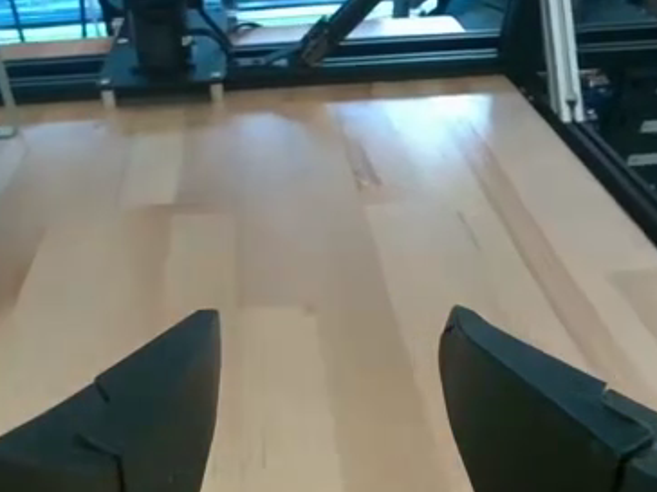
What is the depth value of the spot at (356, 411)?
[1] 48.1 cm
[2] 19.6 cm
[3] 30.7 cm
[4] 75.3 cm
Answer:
3
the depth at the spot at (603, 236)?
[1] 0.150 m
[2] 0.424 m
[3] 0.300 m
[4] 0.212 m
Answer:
2
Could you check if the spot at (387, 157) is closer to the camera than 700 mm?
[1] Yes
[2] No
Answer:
1
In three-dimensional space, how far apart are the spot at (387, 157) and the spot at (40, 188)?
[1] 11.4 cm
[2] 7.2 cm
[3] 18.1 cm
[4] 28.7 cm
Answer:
4
